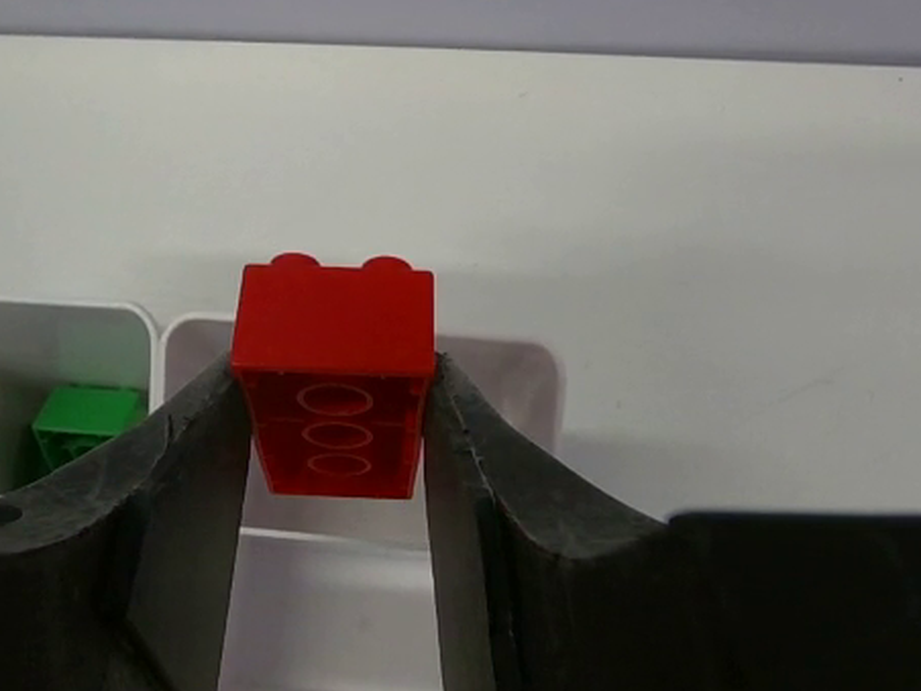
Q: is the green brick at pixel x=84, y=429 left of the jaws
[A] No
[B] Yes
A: B
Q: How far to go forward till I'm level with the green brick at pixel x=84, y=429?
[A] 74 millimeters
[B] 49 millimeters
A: B
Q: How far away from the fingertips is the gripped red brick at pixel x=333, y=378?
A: 20 millimeters
